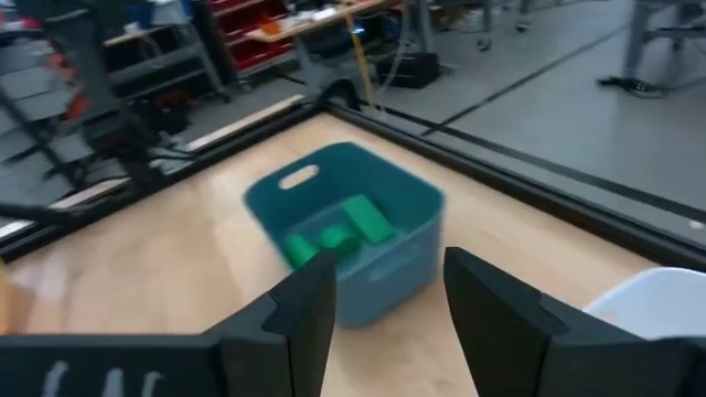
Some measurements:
[INFO] camera depth of the green block at x=366, y=216: 39.6 centimeters.
[INFO] gripper opening for the green block at x=366, y=216: 3.1 centimeters.
